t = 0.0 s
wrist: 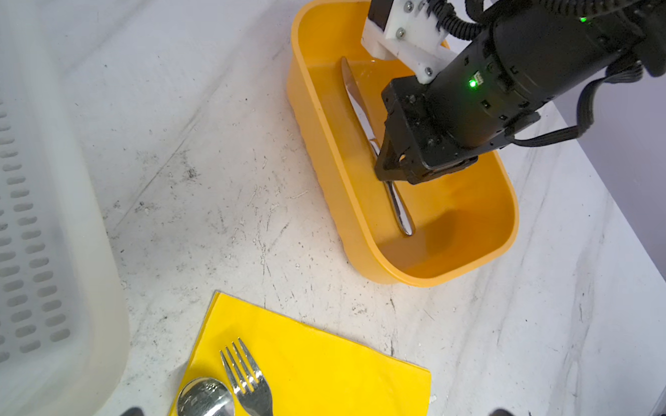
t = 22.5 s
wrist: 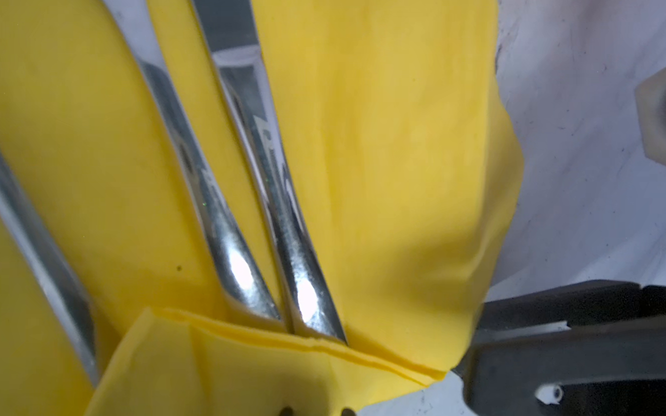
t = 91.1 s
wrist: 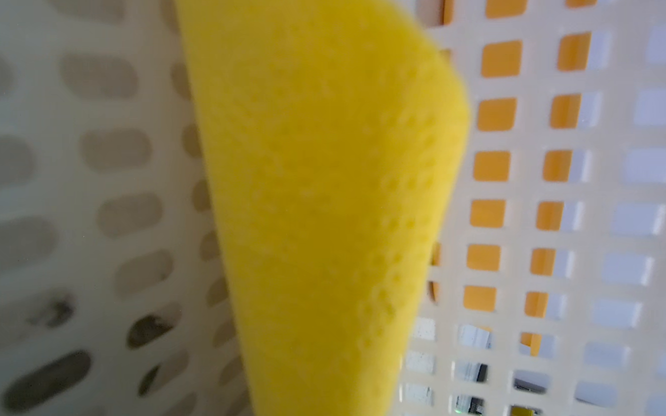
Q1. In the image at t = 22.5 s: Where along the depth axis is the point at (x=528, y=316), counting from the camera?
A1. 125 millimetres

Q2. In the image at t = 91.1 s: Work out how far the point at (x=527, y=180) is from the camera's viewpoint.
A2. 72 millimetres

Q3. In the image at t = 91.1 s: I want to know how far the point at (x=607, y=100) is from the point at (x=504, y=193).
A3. 22 millimetres

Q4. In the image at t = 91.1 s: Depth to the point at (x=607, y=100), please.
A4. 65 millimetres

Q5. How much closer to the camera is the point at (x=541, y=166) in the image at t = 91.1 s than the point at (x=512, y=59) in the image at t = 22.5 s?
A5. 60 millimetres

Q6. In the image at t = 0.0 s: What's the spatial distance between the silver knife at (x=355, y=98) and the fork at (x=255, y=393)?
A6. 276 millimetres

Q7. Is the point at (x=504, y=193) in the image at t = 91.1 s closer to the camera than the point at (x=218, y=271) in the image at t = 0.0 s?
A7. yes

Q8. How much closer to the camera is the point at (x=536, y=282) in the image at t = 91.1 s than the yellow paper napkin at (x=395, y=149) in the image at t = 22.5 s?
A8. 24 millimetres

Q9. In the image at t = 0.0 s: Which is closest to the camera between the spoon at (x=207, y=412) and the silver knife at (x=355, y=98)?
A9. the spoon

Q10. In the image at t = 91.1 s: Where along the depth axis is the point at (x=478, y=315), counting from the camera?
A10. 83 millimetres

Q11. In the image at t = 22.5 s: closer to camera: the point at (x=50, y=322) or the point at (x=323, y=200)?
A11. the point at (x=50, y=322)

